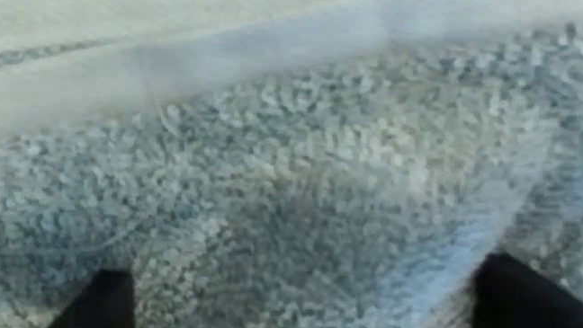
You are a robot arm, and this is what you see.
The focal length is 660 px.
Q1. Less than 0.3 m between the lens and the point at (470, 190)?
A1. Yes

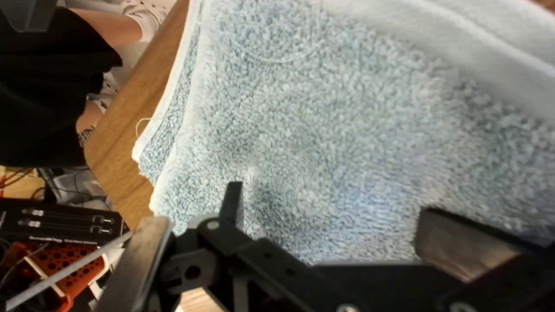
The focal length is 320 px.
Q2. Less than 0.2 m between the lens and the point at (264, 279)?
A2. Yes

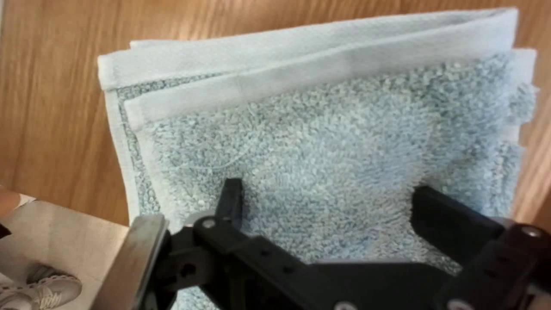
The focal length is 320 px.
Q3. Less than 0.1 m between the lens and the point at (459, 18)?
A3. No

